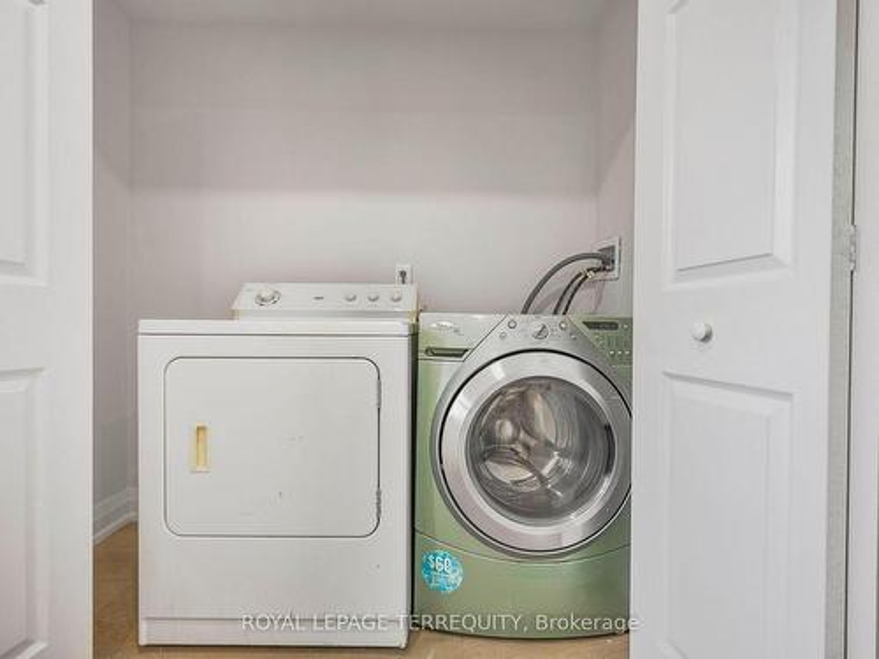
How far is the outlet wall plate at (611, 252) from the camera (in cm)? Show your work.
Edge pixels: (610, 237), (610, 280)
True size ≈ 16.3 cm
Size in the image = 280 - 237 = 43 px
Focal length ≈ 560 px
Depth = focal length * true size / size in the image = 560 * 16.3 / 43 = 212.3 cm
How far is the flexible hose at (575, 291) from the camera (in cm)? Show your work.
Edge pixels: (591, 269), (561, 313)
True size ≈ 23.6 cm
Size in the image = sqrt((591 - 561)^2 + (313 - 269)^2) = 53 px
Depth = focal length * true size / size in the image = 560 * 23.6 / 53 = 249.4 cm
